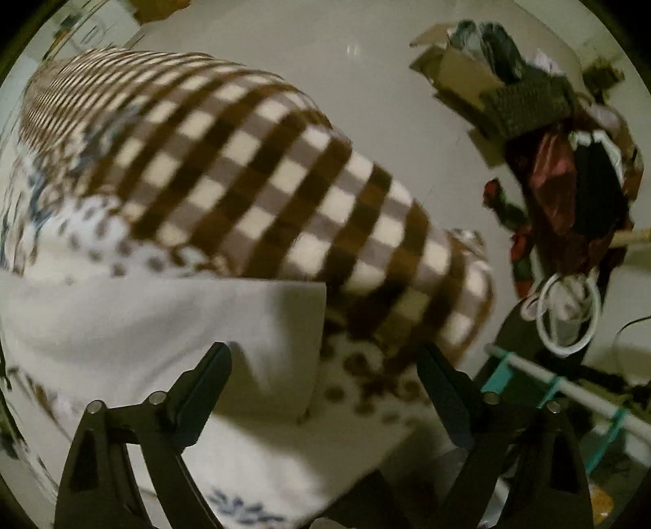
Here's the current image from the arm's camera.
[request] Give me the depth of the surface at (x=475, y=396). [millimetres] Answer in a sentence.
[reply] It's 66 millimeters away.
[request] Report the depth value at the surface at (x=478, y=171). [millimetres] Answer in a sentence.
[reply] It's 442 millimeters away.
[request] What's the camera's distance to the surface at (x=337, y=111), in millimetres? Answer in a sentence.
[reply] It's 435 millimeters away.
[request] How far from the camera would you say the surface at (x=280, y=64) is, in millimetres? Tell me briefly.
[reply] 441 millimeters or so.
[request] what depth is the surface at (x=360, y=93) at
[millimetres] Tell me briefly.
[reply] 446 millimeters from the camera.
